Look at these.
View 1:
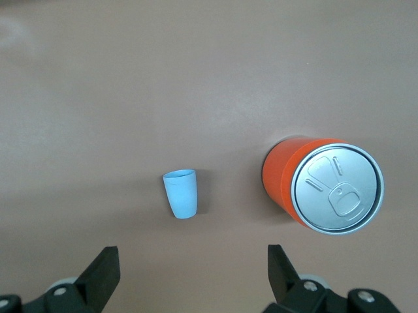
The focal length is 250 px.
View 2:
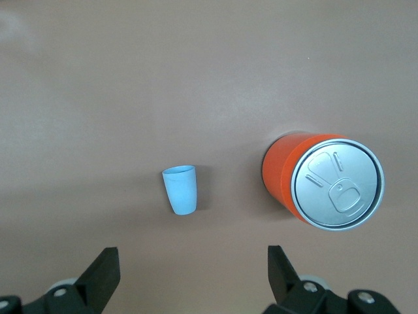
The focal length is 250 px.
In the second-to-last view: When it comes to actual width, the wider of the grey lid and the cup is the grey lid.
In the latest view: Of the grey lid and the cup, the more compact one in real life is the cup.
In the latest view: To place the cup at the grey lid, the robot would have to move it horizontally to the right in the image.
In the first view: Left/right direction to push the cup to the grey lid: right.
